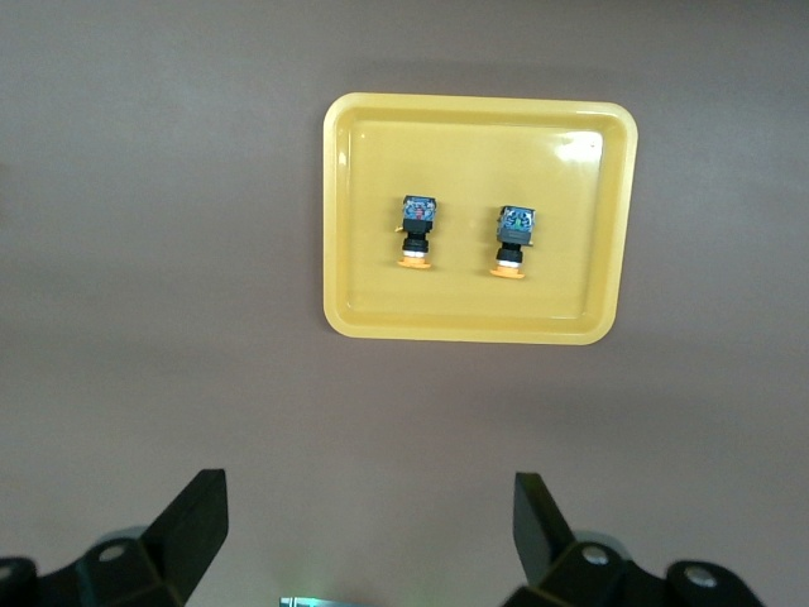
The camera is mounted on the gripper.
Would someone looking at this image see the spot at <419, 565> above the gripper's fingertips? no
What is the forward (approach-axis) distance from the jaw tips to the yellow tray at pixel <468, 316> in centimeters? 42.4
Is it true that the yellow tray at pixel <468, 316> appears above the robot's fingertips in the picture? yes
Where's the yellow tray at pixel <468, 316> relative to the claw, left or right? right
